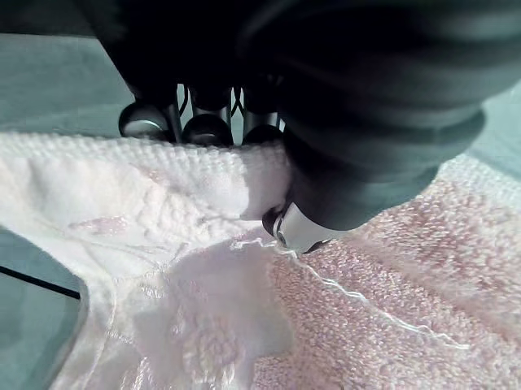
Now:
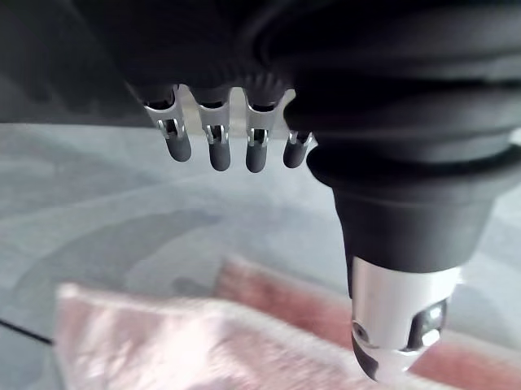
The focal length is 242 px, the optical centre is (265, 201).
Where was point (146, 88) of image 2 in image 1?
on the gripper
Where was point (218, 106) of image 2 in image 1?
moved
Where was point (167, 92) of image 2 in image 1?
on the gripper
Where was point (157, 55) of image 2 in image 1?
on the gripper
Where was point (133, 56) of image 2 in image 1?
on the gripper
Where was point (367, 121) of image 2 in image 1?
on the gripper
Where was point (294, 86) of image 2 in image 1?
on the gripper
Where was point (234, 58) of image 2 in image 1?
on the gripper
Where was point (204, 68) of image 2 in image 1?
on the gripper
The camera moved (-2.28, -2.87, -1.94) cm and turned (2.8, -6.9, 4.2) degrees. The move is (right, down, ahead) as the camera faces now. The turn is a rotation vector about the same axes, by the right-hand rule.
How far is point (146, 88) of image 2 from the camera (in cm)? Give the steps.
In image 1: it moves with the camera, so can't triangulate
Estimated depth: about 8.5 cm
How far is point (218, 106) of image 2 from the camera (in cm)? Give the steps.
In image 1: it moved, so can't triangulate
Estimated depth: about 12.4 cm
